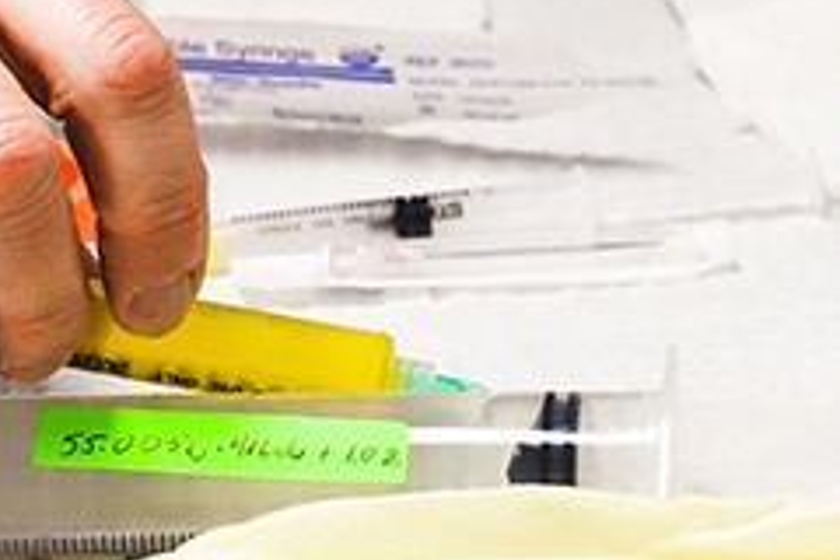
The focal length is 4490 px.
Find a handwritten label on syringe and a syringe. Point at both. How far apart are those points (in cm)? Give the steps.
Handwritten label on syringe: at (222, 442), depth ≈ 77.6 cm
Syringe: at (103, 351), depth ≈ 79.7 cm
Offset in the image plane ≈ 2.6 cm
Depth offset = 79.7 - 77.6 = 2.1 cm
Total distance = √(offset in the image plane² + depth offset²) = √(2.6² + 2.1²) = 3.3 cm
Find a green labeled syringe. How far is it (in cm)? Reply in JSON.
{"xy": [218, 463], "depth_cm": 77.4}
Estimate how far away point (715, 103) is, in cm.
92.0
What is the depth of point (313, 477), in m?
0.770
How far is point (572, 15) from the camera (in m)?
0.963
